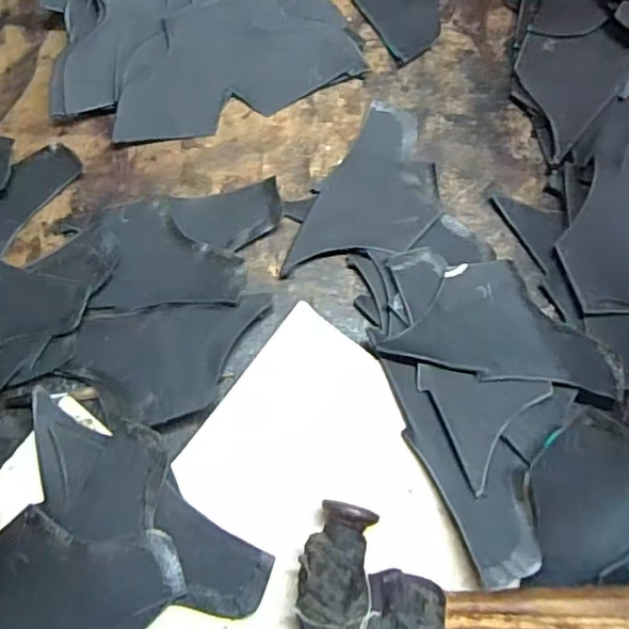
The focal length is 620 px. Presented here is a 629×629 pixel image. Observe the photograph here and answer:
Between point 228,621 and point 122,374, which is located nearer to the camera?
point 228,621

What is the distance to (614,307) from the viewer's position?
415 millimetres

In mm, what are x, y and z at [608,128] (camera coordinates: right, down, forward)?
(203, -130, 441)

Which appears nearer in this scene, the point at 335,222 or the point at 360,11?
the point at 335,222

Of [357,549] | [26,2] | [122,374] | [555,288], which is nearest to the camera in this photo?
[357,549]

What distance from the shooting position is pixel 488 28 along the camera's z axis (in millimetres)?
486

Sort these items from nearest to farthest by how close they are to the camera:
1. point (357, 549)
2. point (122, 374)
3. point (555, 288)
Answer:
point (357, 549), point (122, 374), point (555, 288)

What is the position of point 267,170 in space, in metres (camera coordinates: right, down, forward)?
(-0.035, -0.106, 0.445)

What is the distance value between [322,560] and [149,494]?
10.2 centimetres

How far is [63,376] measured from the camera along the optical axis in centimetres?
39.0

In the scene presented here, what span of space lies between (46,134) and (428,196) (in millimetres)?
287

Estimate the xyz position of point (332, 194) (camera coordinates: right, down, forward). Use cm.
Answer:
(1.2, -8.5, 43.3)

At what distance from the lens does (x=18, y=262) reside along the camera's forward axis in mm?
413

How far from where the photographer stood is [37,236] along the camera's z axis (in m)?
0.42

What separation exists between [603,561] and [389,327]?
0.556ft

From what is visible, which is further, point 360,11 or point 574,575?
point 360,11

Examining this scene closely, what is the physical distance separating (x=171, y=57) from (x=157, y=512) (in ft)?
1.04

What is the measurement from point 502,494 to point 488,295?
12.1cm

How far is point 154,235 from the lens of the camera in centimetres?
41.4

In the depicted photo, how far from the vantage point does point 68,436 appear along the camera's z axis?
353 millimetres

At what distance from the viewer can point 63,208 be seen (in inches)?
16.86

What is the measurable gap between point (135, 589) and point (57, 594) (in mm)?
42

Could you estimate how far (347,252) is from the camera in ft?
1.40
